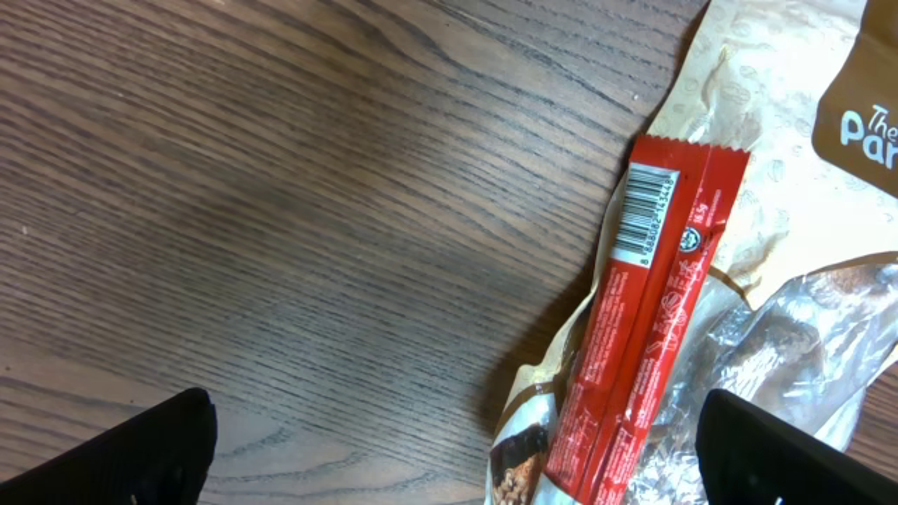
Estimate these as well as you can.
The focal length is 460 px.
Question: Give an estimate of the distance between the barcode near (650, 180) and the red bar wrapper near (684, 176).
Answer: 1.0 centimetres

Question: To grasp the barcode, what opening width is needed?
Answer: 1.3 centimetres

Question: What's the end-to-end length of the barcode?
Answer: 3.2 centimetres

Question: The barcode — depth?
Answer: 14.9 centimetres

